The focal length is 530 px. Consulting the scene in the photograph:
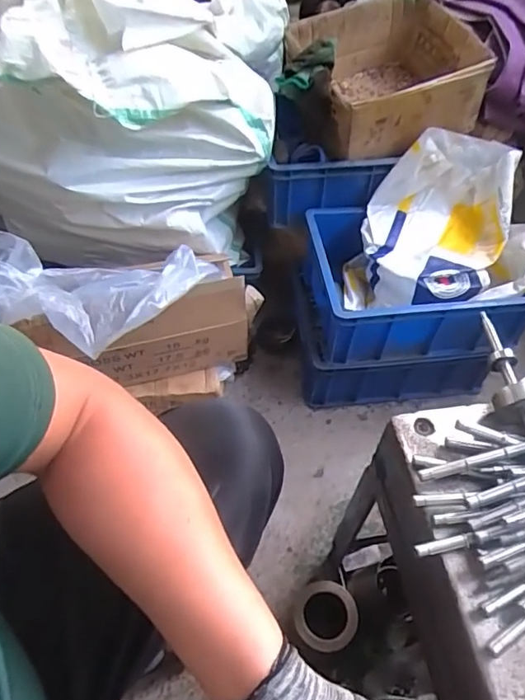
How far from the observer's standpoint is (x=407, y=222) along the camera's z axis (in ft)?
3.425

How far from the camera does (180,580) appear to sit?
0.378 meters

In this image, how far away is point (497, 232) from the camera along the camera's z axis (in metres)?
0.978

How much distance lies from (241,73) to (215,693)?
932mm

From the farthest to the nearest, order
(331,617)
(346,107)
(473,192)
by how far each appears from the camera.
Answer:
(473,192)
(346,107)
(331,617)

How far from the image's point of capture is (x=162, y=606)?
0.382 metres

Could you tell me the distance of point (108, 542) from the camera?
0.396 meters

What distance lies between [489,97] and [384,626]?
3.261 ft

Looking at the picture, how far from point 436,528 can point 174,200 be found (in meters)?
0.718

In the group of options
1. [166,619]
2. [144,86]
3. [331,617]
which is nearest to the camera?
[166,619]

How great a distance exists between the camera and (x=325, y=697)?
14.06 inches

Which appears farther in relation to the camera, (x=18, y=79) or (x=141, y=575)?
(x=18, y=79)

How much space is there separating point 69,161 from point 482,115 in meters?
0.820

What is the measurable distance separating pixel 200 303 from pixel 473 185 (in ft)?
1.944

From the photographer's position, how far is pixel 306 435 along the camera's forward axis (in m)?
1.051

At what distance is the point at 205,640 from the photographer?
36.7 centimetres

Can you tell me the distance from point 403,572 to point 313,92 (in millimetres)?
789

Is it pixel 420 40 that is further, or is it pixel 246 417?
pixel 420 40

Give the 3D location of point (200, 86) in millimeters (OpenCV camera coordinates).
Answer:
(-99, -424, 856)

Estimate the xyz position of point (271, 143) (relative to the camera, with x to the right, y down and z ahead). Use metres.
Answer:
(0.018, -0.379, 0.970)

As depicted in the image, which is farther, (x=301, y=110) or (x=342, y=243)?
(x=342, y=243)

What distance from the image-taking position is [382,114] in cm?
92.1

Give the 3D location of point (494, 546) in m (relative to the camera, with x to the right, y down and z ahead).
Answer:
(0.206, 0.173, 0.462)
